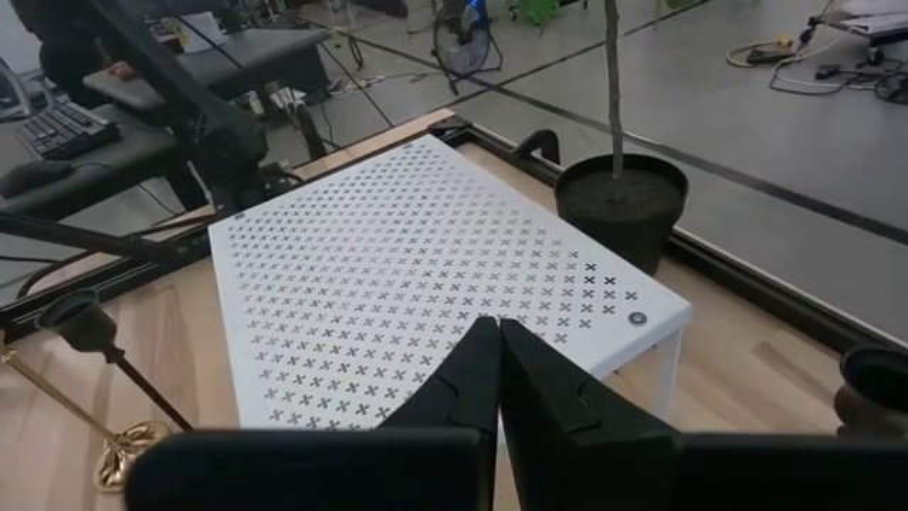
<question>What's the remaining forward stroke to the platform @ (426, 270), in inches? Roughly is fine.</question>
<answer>7 inches</answer>
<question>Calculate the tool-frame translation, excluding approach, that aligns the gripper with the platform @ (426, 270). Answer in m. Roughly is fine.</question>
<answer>left 0.03 metres, down 0.06 metres</answer>
